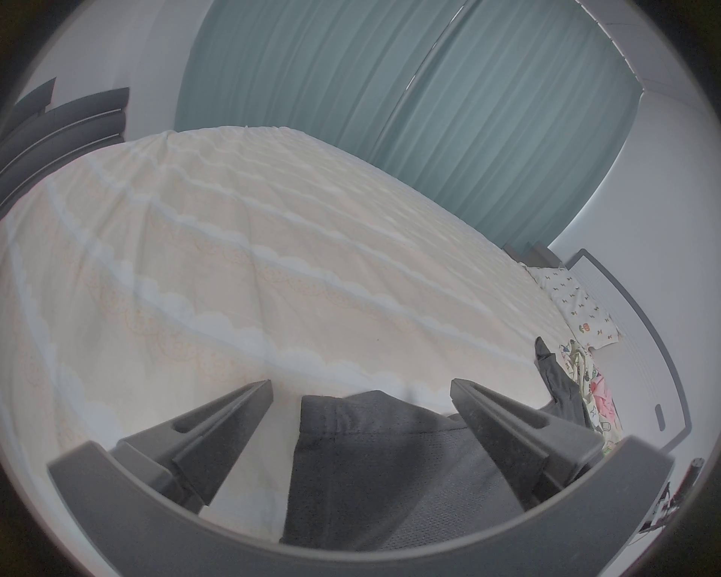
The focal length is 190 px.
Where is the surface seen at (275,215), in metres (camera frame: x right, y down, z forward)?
(-0.095, -0.082, 0.202)

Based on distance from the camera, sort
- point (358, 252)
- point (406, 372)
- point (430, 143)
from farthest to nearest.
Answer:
point (430, 143), point (358, 252), point (406, 372)

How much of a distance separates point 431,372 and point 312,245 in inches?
6.39

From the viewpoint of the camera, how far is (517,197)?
1.137 m

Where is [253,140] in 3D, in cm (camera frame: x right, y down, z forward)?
(-27.0, -37.8, 38.3)

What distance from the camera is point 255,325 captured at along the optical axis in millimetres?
111

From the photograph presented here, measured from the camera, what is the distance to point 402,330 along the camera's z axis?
16.7cm

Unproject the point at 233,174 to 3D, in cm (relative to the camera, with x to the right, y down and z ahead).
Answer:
(-18.3, -16.5, 22.7)

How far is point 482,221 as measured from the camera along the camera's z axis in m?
1.320

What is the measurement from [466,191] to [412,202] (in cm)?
91.9

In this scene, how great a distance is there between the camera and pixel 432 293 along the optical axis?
0.236 m

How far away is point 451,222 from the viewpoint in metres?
0.706

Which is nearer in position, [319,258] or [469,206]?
[319,258]

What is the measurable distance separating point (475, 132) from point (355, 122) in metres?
0.774

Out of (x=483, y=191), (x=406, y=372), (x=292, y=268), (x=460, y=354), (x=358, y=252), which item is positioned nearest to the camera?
(x=406, y=372)

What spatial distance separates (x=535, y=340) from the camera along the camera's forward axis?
1.043ft

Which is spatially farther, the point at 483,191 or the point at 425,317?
the point at 483,191

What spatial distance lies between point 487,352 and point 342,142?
1375 millimetres

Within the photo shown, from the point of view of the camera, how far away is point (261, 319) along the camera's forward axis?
115mm

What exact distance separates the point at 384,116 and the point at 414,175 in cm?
42.7

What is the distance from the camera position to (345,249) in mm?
214

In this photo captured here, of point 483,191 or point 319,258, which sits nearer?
point 319,258

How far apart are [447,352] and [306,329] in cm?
13.3
